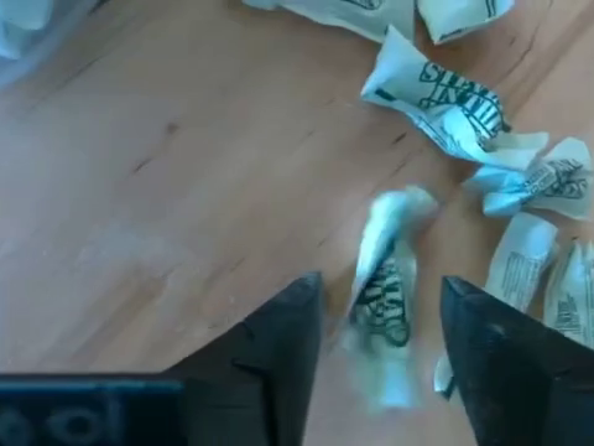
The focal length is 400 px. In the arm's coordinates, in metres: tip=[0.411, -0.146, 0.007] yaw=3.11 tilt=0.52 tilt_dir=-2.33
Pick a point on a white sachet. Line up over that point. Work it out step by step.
White sachet: pixel (449, 104)
Going straight down, the gripper lands at: (386, 297)
Gap right in the image ≈ 0.016 m
Gap up in the image ≈ 0.053 m
Image right, in the arm's axes = (cos(yaw), sin(yaw)) = (cos(3.11), sin(3.11)) = (-1.000, 0.032)
Image up, in the arm's axes = (-sin(yaw), cos(yaw)) = (-0.032, -1.000)
Move = gap right · image right + gap up · image up = 0.016 · (-1.000, 0.032) + 0.053 · (-0.032, -1.000) = (-0.018, -0.052) m
Target = tip + move = (0.411, -0.146) + (-0.018, -0.052) = (0.393, -0.198) m
Length of the move = √((-0.018)² + (-0.052)²) = 0.055 m
Lined up already (within 0.02 m)? 0.055 ≥ 0.02, so no
